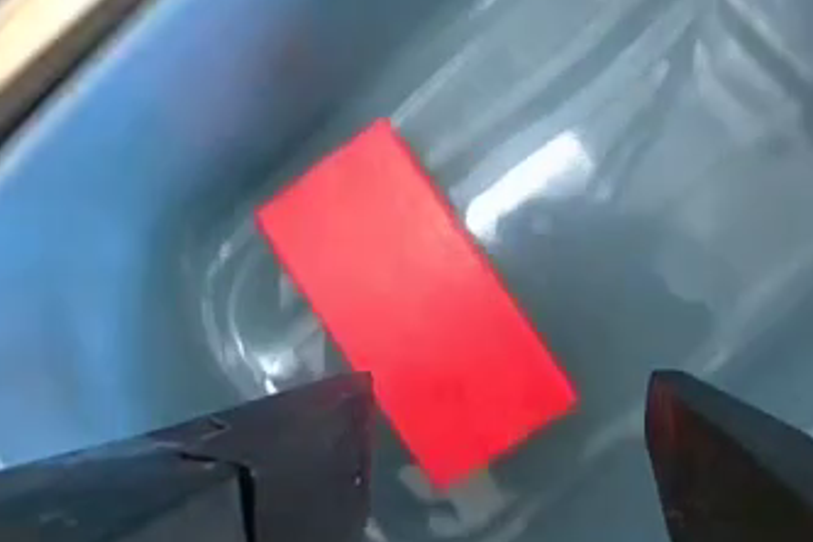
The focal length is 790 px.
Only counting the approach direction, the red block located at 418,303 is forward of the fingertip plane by 0.026 meters.
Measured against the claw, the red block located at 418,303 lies left.
